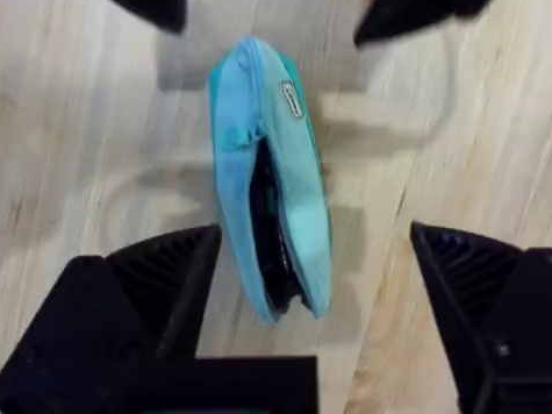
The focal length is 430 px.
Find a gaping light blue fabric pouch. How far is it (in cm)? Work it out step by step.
Location: (267, 175)
Edge pixels: (243, 40), (290, 300)
Apparent size = √((290 - 243)² + (300 - 40)²) = 264 px
Actual size ≈ 21.5 cm
Distance from the camera = focal length × actual size / apparent size = 430 × 21.5 / 264 = 35.0 cm
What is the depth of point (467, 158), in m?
0.433
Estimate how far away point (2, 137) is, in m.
0.353
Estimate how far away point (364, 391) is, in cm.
45.0
